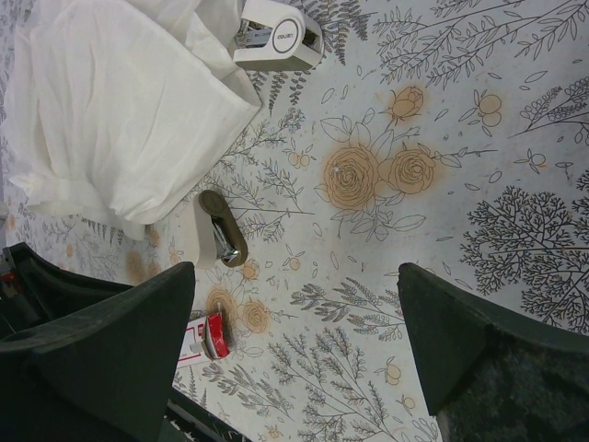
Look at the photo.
Question: From the TCP, which is closer: the big white pleated cloth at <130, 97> or the stapler at <282, 40>?
Answer: stapler

